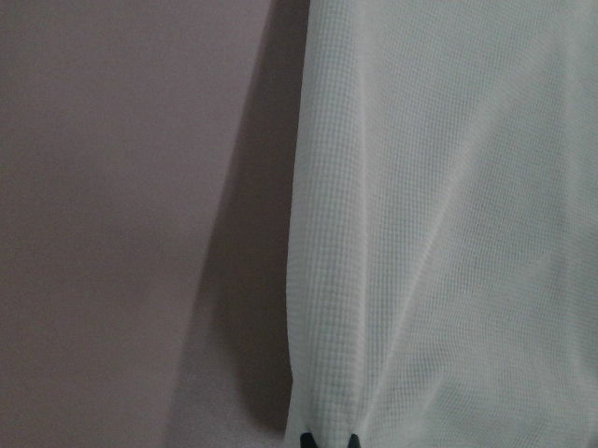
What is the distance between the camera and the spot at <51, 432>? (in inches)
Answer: 6.6
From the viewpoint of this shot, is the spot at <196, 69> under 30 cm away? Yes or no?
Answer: Yes
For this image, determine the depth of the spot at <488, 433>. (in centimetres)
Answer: 22.3
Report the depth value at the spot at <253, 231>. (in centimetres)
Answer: 19.5
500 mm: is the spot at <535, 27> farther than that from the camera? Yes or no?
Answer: No
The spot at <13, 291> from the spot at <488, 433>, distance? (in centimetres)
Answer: 22.9
